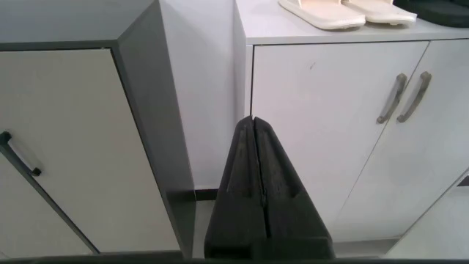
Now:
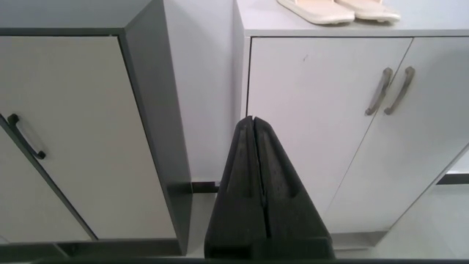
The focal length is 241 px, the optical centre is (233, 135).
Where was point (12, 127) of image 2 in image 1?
[4, 145]
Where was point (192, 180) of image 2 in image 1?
[195, 187]
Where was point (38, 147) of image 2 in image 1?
[33, 164]
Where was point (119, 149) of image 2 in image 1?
[117, 164]
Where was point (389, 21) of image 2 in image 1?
[403, 24]
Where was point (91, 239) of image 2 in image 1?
[92, 253]
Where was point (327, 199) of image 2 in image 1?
[336, 209]
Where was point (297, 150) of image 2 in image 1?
[304, 161]
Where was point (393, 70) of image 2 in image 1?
[407, 76]
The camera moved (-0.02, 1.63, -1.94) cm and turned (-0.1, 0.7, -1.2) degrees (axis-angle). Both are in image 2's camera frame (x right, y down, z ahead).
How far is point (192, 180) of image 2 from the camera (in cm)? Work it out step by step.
Match in image 1: (195, 187)
Lens distortion: small
Corrected for the turn = (195, 187) rotated by (0.1, -0.7, 1.2) degrees = (191, 186)
Parallax in y = 186 − 180 = 6 px, too small to triangulate
Depth by eye ≈ 79.4 cm
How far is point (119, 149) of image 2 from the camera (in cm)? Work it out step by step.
Match in image 1: (117, 164)
Lens distortion: small
Corrected for the turn = (117, 164) rotated by (0.1, -0.7, 1.2) degrees = (113, 161)
Parallax in y = 161 − 149 = 12 px
Pixels from centre = 161 − 135 = 26 px
Depth = (focal length × move down − pixels from centre × move ahead) ÷ parallax = (241 × 1.63 − 26 × (-1.94)) ÷ 12 = (392.83 − (-50.44)) ÷ 12 = 443.27 ÷ 12 = 36.9 cm
